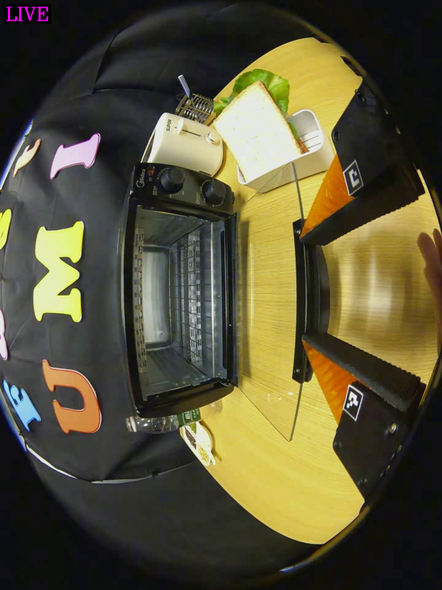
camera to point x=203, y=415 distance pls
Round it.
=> roughly 13 in
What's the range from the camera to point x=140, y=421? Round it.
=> roughly 11 in
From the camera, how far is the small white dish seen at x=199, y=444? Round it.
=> roughly 17 in
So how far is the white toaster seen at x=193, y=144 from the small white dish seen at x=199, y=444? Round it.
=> roughly 28 in
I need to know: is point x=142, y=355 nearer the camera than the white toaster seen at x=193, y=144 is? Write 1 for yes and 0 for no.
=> 1
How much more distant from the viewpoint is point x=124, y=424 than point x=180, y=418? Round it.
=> roughly 9 in
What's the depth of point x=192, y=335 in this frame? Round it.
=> roughly 14 in
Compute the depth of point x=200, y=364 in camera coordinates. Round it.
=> roughly 13 in
